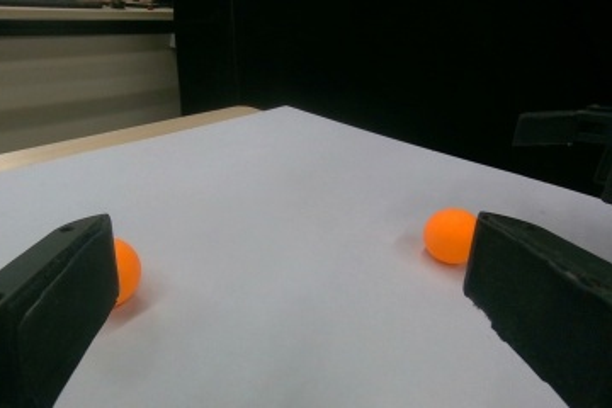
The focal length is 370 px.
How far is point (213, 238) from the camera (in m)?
0.283
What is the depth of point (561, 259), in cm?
6.3
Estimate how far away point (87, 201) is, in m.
0.317
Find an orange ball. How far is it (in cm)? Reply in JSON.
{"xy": [449, 226], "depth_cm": 25.6}
